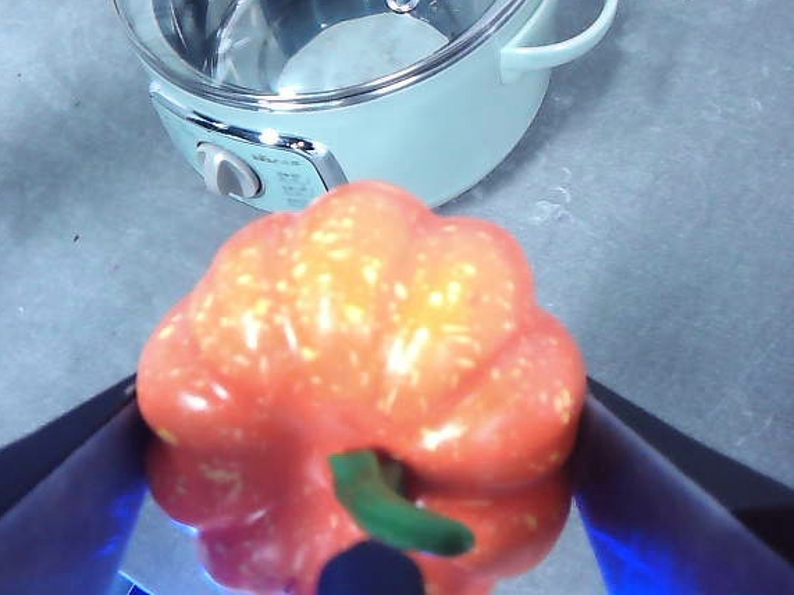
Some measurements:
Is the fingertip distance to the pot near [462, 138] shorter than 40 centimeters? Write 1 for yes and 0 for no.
1

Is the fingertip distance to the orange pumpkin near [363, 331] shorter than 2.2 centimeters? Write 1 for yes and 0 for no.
0

